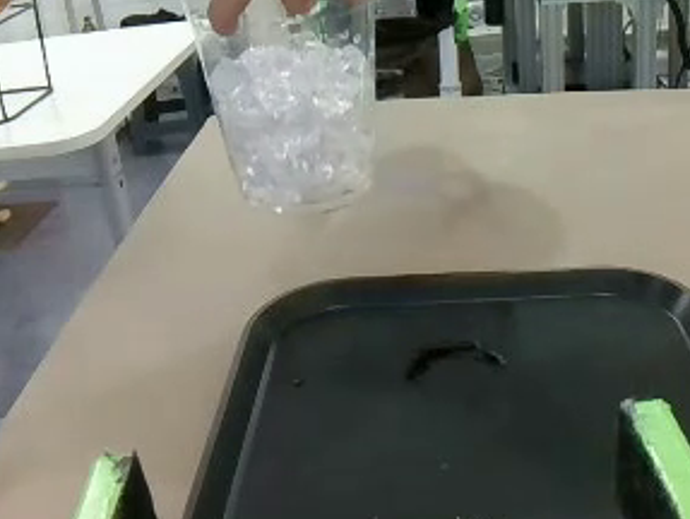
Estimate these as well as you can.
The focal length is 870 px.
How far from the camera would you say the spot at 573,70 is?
2.636 metres
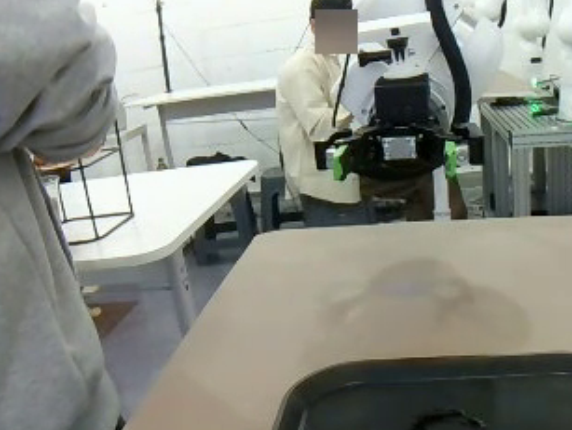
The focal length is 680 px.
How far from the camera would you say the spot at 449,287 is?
0.676 metres
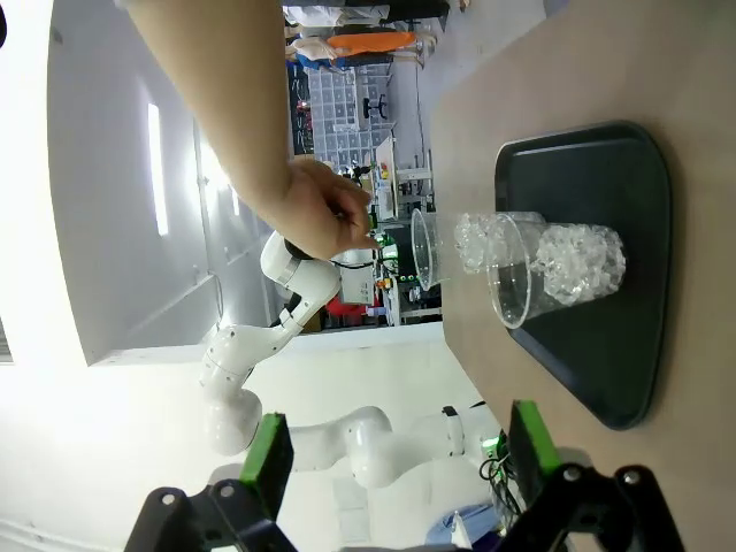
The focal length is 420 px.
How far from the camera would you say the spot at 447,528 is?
2.139 metres
